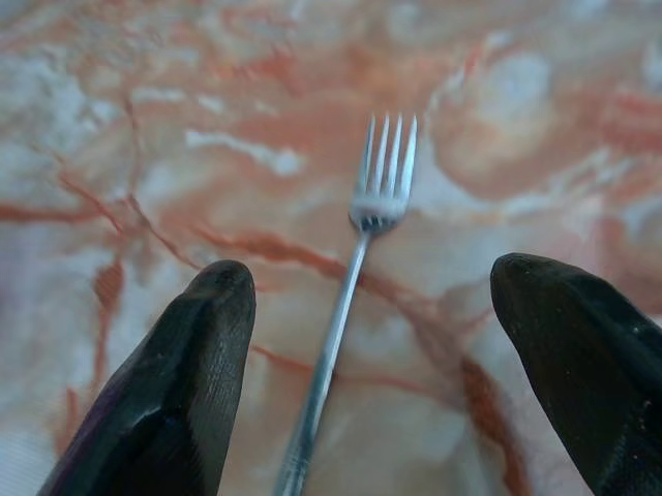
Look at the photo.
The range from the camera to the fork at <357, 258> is 14.4 cm.
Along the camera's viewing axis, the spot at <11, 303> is 16.1 cm out.
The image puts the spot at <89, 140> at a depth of 21.3 cm.
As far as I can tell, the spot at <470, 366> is 11.8 cm from the camera.
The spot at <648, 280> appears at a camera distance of 12.2 cm.
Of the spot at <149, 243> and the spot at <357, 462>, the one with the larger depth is the spot at <149, 243>.
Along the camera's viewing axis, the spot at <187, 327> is 6.7 cm out.
